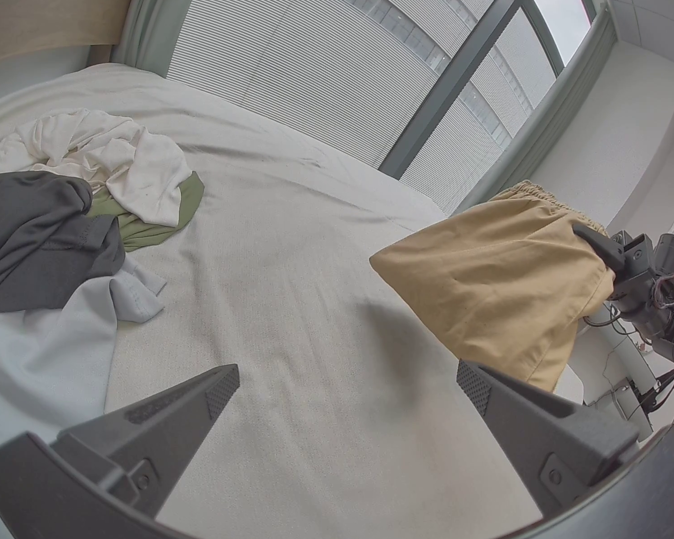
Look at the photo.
Is pixel (411, 139) set back farther from the camera than pixel (385, 314)? Yes or no?
yes
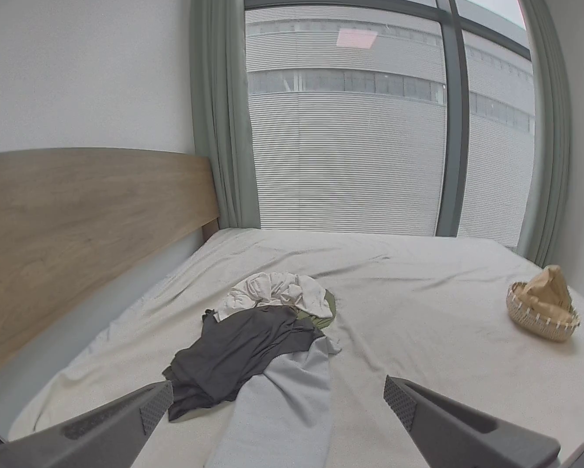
Is pixel (112, 121) set back farther from the camera than pixel (192, 423)? Yes or no?
yes
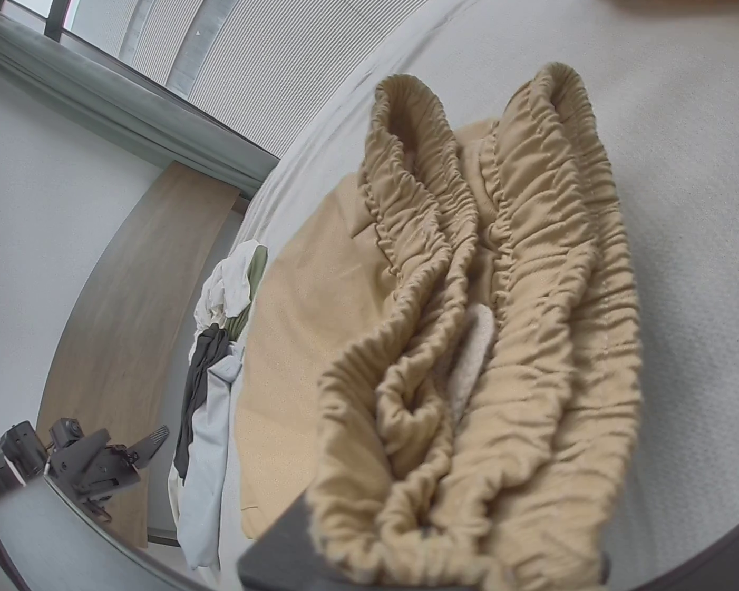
Is pixel (178, 299) set back farther from the camera than pixel (444, 41)? Yes or no?
yes
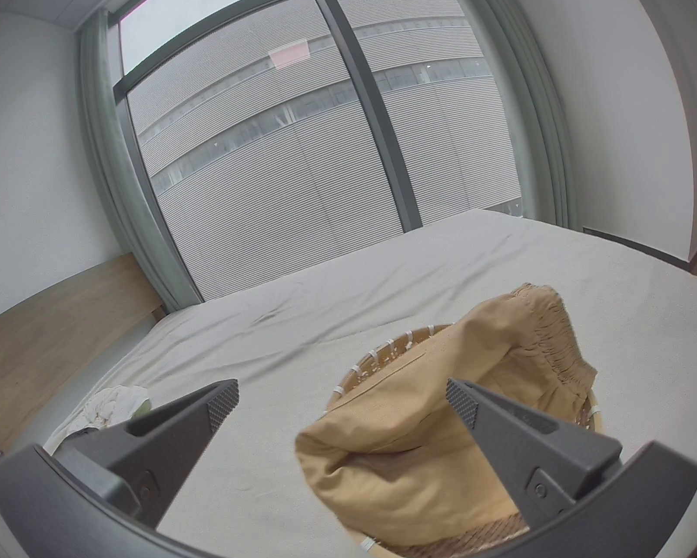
Is pixel (170, 347) set back farther from the camera than pixel (340, 201)? Yes or no?
no
